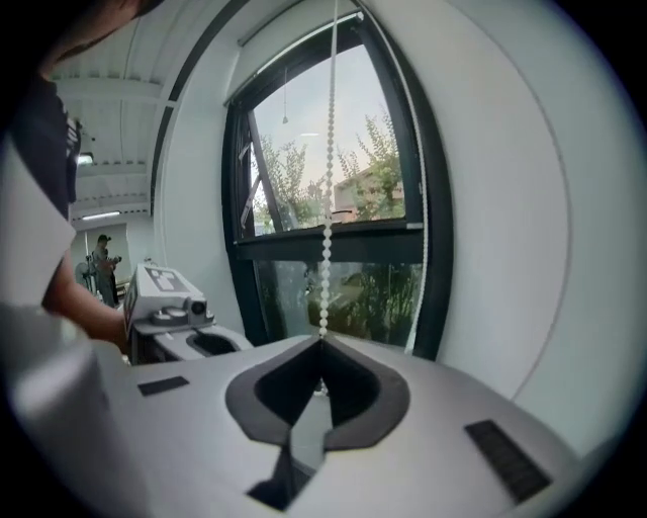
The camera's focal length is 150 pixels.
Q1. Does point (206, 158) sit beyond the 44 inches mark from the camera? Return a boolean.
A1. False

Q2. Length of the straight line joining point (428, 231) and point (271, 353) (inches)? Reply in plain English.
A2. Around 12.4 inches, point to point.

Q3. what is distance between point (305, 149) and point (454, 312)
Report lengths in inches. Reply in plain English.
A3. Estimated: 27.9 inches.

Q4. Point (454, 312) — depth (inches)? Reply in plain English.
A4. I'd estimate 7.6 inches.

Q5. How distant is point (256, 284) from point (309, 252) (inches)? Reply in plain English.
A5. Estimated: 18.3 inches.

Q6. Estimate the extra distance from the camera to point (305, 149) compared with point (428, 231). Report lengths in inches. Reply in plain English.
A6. Around 11.2 inches deeper.

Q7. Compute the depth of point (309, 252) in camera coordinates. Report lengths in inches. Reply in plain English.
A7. It's about 17.0 inches away.

